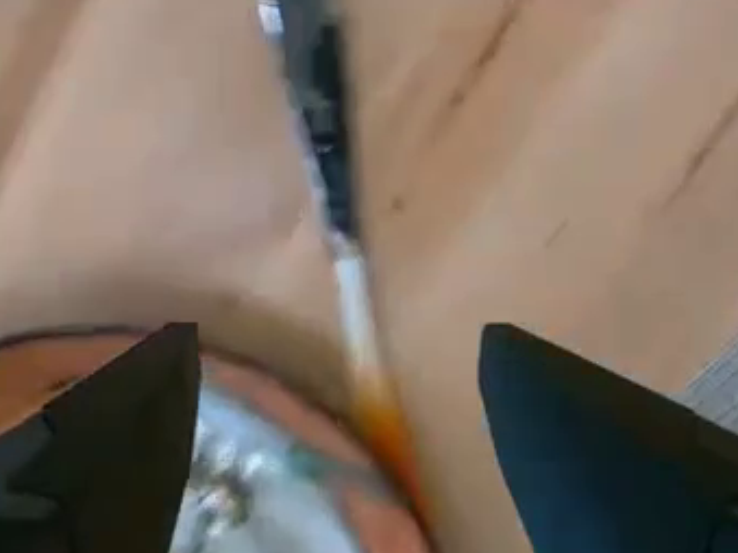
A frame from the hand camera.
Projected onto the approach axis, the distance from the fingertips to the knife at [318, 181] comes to 10.4 cm.
